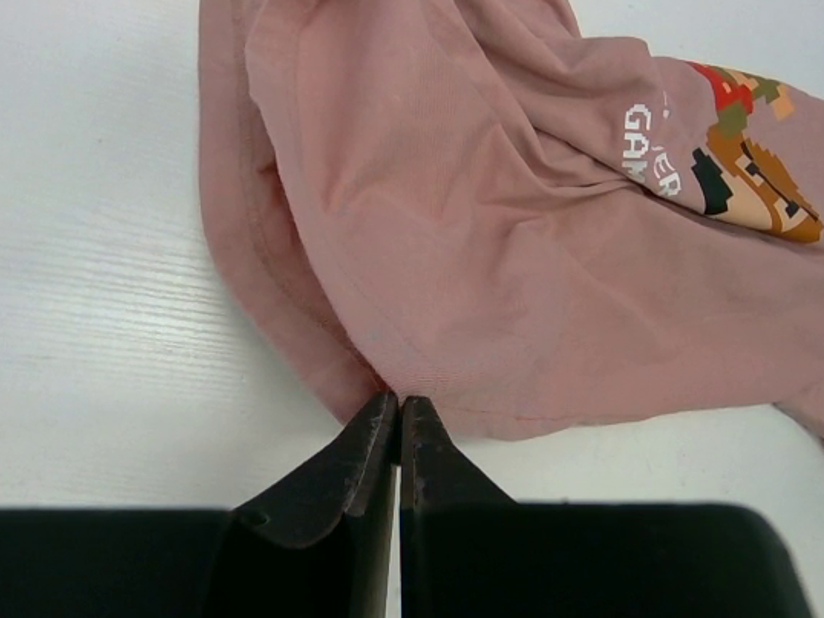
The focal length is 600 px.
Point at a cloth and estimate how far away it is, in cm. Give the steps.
Location: (503, 215)
Endpoints: (519, 438), (612, 39)
Apparent size = sqrt((612 - 519)^2 + (438 - 39)^2) = 410 px
Real size ≈ 20.4 cm
Depth = focal length * real size / apparent size = 600 * 20.4 / 410 = 29.9 cm
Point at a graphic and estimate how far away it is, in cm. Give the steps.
Location: (748, 187)
Endpoints: (725, 69), (766, 232)
Apparent size = sqrt((766 - 725)^2 + (232 - 69)^2) = 168 px
Real size ≈ 10.4 cm
Depth = focal length * real size / apparent size = 600 * 10.4 / 168 = 37.1 cm
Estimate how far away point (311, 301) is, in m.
0.250
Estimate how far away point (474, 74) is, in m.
0.284
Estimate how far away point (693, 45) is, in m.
0.398
